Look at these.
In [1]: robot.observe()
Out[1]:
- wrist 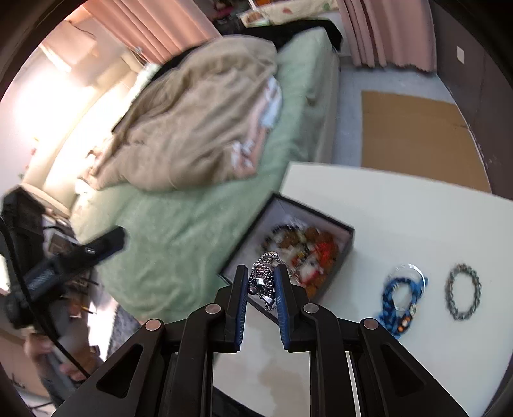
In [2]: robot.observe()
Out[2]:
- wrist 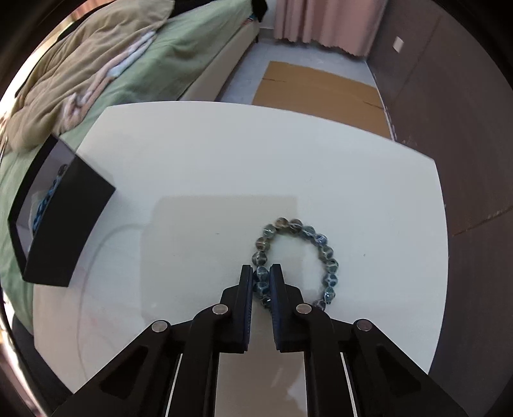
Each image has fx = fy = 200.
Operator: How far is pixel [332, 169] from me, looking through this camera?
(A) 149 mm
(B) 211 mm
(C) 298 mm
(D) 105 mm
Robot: A
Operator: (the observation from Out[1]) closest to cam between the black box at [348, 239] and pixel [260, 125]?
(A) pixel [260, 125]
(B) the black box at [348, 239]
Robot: B
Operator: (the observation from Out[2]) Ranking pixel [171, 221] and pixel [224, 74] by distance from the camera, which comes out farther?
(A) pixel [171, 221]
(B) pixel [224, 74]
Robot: B
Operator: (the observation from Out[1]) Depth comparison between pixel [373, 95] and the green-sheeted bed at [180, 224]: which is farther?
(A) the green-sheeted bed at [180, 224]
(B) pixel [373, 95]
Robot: B
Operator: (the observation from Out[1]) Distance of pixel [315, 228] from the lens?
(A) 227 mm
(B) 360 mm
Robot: A
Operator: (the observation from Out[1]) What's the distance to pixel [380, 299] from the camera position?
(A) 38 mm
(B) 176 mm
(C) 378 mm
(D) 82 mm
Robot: B
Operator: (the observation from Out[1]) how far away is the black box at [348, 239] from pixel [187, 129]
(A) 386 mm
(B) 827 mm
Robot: A
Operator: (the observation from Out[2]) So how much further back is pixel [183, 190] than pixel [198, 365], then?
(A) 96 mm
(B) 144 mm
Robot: A
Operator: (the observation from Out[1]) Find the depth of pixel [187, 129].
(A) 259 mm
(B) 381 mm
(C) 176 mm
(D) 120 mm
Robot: B
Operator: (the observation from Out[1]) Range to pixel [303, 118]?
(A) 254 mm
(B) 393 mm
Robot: B
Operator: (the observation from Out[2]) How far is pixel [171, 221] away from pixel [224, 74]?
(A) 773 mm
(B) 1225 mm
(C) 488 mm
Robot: A
